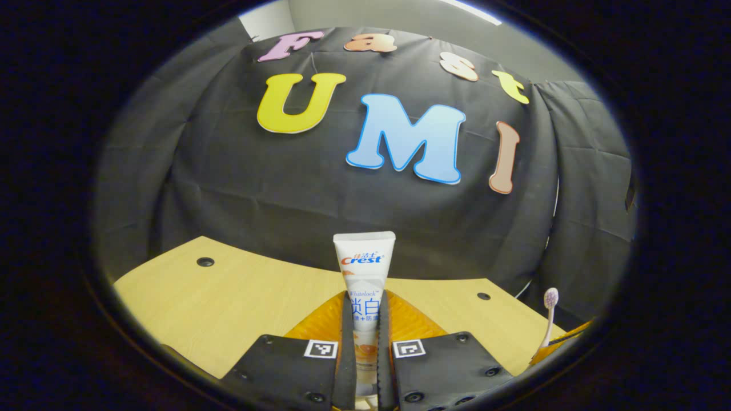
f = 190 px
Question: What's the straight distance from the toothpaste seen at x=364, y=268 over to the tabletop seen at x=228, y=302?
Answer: 39.2 cm

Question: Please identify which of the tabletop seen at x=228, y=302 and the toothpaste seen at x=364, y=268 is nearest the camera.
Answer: the toothpaste

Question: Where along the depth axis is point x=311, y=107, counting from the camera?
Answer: 43.3 cm

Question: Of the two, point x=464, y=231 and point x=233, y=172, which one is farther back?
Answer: point x=464, y=231

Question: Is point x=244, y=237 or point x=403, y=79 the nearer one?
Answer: point x=403, y=79

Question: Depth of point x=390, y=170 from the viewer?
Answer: 50.5 cm

